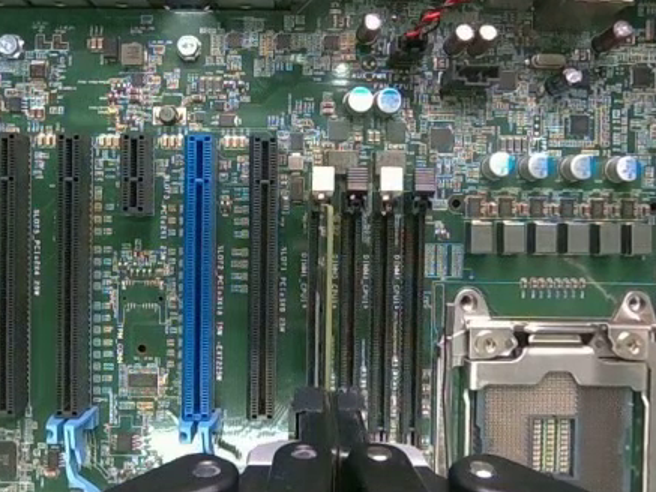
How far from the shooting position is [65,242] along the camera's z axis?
18.8 cm

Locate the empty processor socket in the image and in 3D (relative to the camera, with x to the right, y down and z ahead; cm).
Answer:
[551, 423], at (7.3, 5.8, 20.1)

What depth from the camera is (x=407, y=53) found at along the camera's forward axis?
0.18 metres

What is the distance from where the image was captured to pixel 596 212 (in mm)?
200

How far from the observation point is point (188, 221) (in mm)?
185

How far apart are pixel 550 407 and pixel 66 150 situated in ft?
0.58

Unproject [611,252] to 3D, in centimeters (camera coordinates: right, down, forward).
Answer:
(9.1, 0.2, 19.5)

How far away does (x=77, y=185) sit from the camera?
18.4 centimetres

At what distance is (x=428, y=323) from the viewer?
7.83 inches

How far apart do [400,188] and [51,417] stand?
13.0 centimetres

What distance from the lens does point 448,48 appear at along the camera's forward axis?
19.2 cm

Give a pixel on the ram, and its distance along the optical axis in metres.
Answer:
[329, 293], 0.192 metres

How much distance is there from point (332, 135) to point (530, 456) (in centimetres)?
12.4

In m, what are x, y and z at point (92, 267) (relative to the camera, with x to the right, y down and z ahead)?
(-0.078, 0.007, 0.191)

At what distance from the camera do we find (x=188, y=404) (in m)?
0.19
